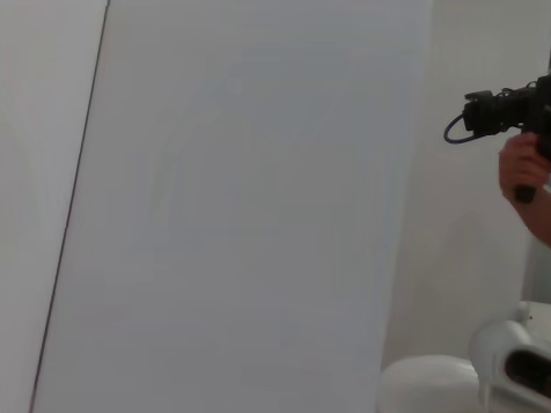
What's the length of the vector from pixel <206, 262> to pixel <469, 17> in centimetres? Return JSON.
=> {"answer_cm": 119.0}
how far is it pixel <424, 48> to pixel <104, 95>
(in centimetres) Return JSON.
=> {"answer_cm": 38.5}
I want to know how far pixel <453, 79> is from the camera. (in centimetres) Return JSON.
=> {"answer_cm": 170.8}
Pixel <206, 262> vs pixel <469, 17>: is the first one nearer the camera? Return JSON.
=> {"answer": true}
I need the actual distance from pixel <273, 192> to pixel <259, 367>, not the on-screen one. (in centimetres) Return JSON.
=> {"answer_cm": 20.1}
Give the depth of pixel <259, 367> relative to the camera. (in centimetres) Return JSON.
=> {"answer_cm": 79.8}
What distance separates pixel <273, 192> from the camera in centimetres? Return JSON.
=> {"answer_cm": 82.4}
